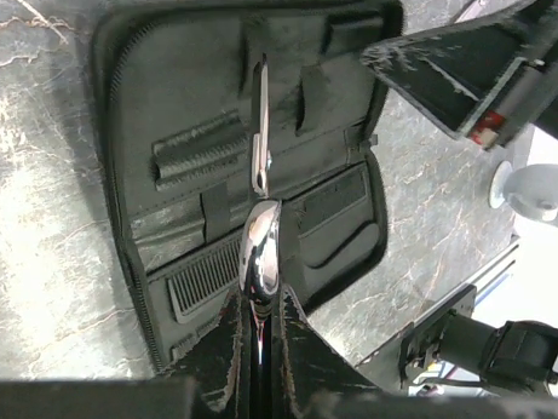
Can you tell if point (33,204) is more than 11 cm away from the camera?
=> yep
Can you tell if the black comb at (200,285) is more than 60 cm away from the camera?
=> nope
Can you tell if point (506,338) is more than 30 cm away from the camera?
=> yep
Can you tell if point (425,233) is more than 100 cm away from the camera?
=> nope
